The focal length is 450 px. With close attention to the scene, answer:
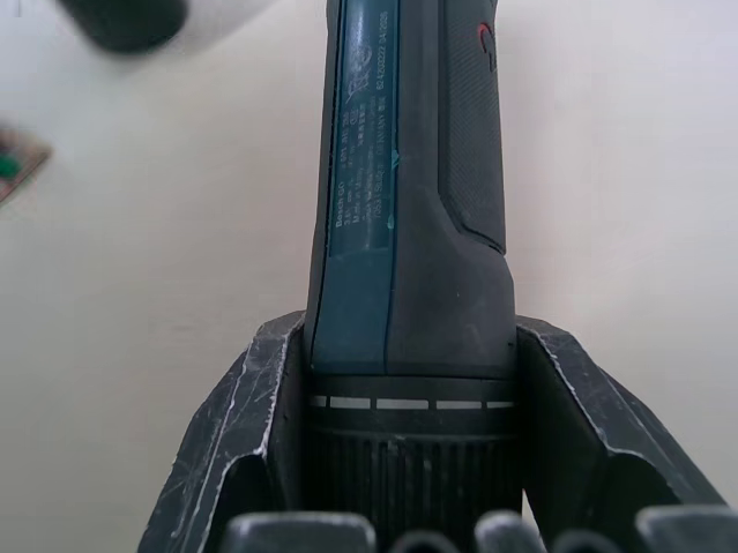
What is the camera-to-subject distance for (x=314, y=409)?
0.238 ft

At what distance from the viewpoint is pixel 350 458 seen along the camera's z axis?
6.8cm

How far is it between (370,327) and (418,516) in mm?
28

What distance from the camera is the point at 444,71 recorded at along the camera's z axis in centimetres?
8.3

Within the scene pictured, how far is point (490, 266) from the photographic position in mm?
76

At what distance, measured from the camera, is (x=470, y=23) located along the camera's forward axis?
91mm

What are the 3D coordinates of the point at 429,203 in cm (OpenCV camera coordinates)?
(1.0, -1.2, 7.5)

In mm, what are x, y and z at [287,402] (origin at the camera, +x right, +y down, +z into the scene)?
(-12, 18, 67)

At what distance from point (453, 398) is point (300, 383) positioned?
0.97 inches

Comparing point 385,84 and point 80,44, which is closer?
point 385,84

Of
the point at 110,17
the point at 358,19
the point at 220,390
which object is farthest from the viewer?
the point at 110,17

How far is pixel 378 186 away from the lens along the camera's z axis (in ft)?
0.25

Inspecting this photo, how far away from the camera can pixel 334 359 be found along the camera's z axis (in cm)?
7.2

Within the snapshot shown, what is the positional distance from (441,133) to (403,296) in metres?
0.03

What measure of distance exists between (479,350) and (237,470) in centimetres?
3.9

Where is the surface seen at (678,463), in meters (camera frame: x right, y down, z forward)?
(0.039, 0.024, 0.057)

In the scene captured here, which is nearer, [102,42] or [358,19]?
[358,19]

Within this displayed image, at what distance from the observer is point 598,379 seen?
0.217 ft

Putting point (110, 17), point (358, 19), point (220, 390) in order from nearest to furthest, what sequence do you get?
point (220, 390), point (358, 19), point (110, 17)

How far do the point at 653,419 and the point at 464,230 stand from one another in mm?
38

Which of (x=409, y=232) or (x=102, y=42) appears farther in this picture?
(x=102, y=42)

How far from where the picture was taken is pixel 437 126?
79 millimetres

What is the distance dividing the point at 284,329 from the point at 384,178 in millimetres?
30
